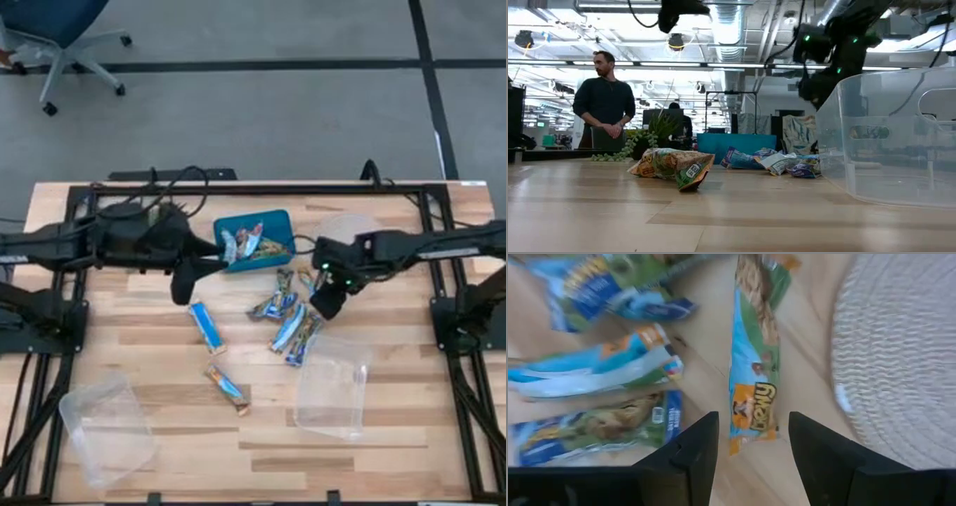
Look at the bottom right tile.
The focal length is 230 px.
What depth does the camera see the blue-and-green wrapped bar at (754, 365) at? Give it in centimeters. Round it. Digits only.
13
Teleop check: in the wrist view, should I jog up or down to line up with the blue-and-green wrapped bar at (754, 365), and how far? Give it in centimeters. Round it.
up by 2
